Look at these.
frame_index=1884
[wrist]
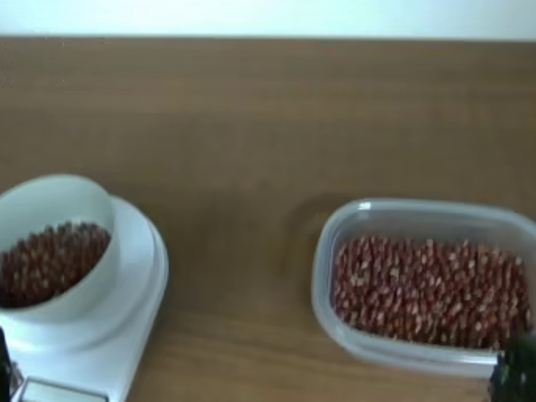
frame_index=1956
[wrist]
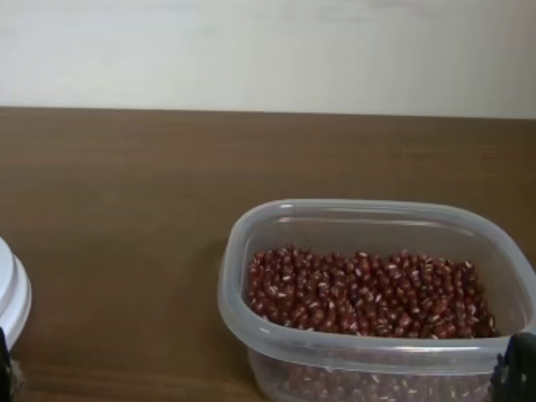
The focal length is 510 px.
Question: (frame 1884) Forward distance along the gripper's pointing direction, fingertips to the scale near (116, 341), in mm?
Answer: 220 mm

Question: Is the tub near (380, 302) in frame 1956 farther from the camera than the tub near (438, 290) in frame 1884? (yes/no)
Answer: No

